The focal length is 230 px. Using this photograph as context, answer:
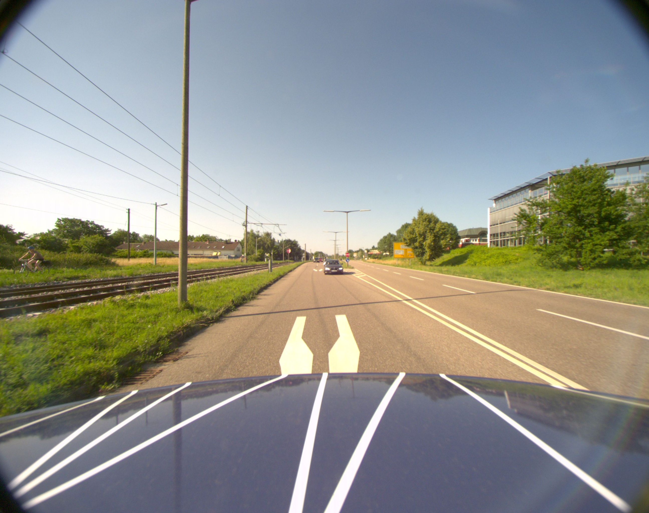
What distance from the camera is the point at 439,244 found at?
36.4 metres

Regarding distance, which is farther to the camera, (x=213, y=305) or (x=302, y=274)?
(x=302, y=274)

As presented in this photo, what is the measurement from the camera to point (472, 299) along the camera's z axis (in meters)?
8.96

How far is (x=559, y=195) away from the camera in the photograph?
20.6 meters

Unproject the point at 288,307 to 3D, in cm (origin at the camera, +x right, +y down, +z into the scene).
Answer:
(-134, 172, 806)

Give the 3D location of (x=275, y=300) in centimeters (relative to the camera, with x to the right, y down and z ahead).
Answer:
(-206, 173, 941)

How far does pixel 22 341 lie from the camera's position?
345cm

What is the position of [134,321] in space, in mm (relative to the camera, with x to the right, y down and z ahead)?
(-4279, 1398, 5086)

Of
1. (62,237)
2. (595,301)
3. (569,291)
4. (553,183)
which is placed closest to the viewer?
(595,301)

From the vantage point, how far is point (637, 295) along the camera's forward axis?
7841 mm

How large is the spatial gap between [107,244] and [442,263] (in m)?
98.6

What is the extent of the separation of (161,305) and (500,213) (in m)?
65.9

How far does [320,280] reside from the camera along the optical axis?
17118 mm

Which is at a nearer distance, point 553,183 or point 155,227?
point 553,183

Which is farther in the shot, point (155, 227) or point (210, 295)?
point (155, 227)

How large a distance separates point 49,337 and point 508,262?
125ft

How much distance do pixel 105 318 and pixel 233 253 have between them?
7755 cm

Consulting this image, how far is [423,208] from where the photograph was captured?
3923 centimetres

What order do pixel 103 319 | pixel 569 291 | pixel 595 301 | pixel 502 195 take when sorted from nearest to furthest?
pixel 103 319 → pixel 595 301 → pixel 569 291 → pixel 502 195

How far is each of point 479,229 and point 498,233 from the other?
1700cm

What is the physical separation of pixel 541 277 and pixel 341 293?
54.9 feet

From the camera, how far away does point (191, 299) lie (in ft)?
24.7

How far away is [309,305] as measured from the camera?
8.29 meters
